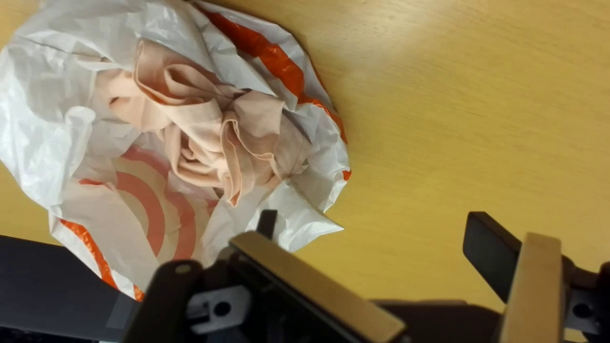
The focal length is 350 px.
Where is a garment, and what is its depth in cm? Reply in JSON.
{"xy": [238, 146], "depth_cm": 30.0}
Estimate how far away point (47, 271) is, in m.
0.723
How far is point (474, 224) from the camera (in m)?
0.154
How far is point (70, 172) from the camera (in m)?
0.291
